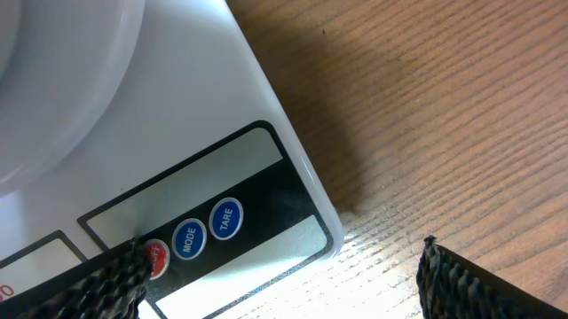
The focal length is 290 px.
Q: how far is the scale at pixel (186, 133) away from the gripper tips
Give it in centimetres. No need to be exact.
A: About 5 cm
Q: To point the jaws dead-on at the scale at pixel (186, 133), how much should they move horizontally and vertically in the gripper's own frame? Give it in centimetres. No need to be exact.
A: 3 cm left; 4 cm up
